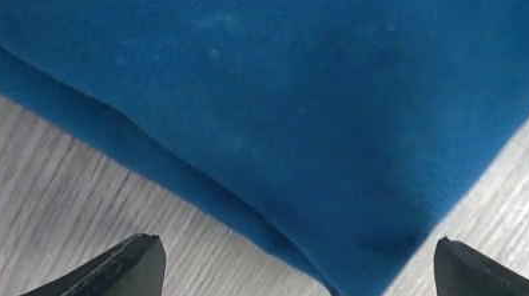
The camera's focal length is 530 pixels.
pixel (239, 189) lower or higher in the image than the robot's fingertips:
Higher
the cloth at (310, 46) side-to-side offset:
Right 4 mm
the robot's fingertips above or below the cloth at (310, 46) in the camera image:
Below
